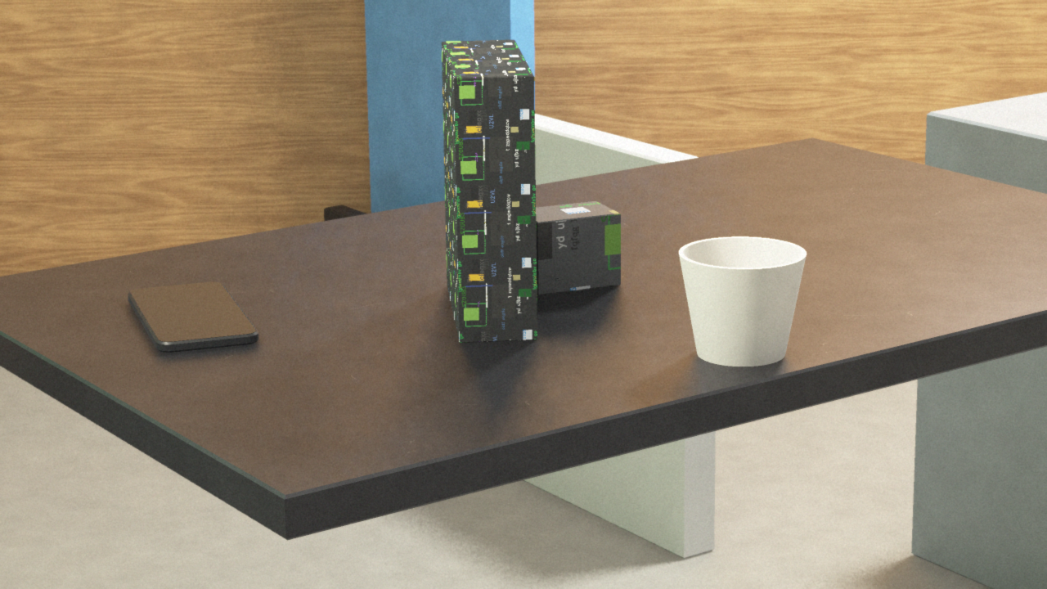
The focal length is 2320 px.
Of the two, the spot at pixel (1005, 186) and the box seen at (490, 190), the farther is the spot at pixel (1005, 186).
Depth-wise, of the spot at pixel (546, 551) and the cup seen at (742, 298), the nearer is the cup seen at (742, 298).
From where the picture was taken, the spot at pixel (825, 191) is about 219 centimeters away.
